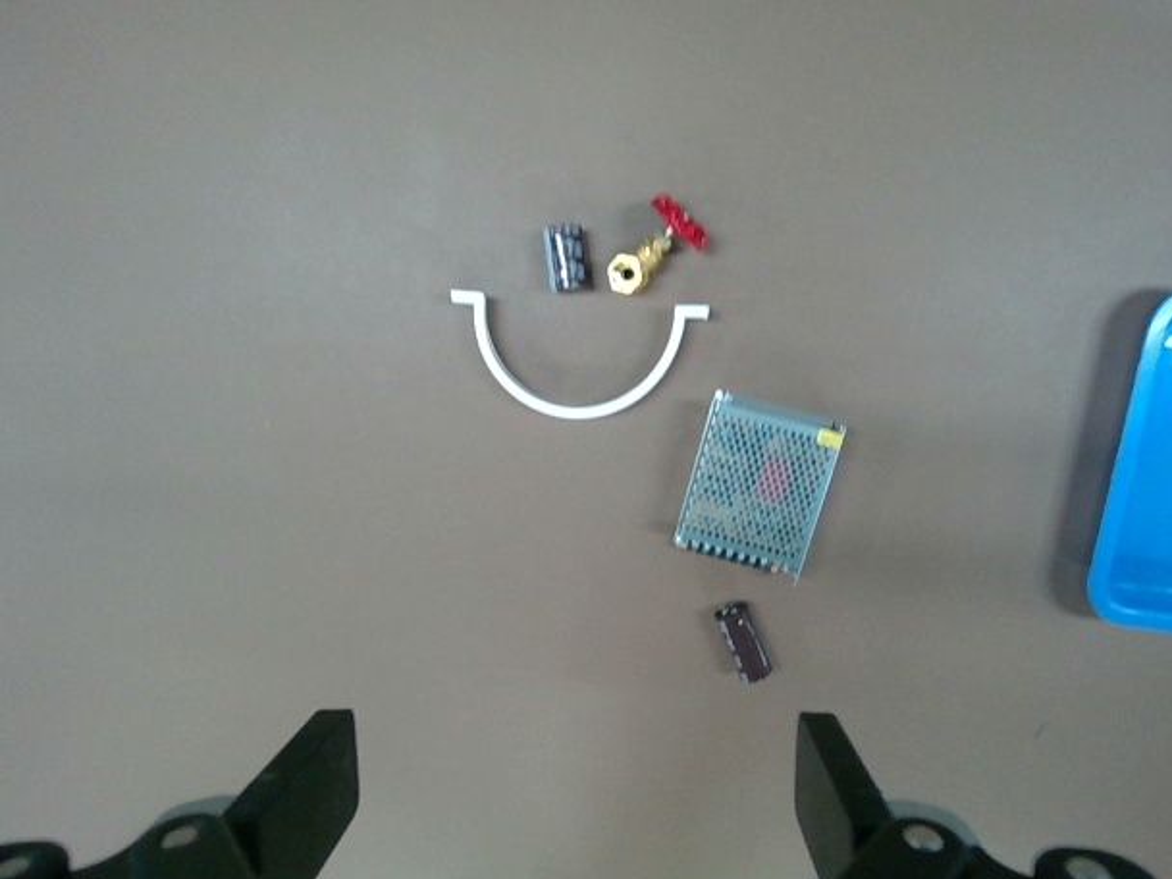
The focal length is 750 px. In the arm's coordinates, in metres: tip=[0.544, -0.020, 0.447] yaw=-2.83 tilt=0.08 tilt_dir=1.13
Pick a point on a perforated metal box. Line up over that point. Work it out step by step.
Perforated metal box: pixel (764, 463)
Where the gripper would land: (638, 467)
Error right in the image ≈ 0.097 m
Error up in the image ≈ 0.005 m
Image right, in the arm's axes = (cos(yaw), sin(yaw)) = (cos(-2.83), sin(-2.83)) = (-0.952, -0.307)
Image up, in the arm's axes = (-sin(yaw), cos(yaw)) = (0.307, -0.952)
Move = error right × image right + error up × image up = 0.097 × (-0.952, -0.307) + 0.005 × (0.307, -0.952) = (-0.091, -0.035) m
New position = tip + move = (0.544, -0.020) + (-0.091, -0.035) = (0.453, -0.055) m
Length of the move = √((-0.091)² + (-0.035)²) = 0.097 m
Lined up before the move (within 0.02 m)? 0.097 ≥ 0.02, so no
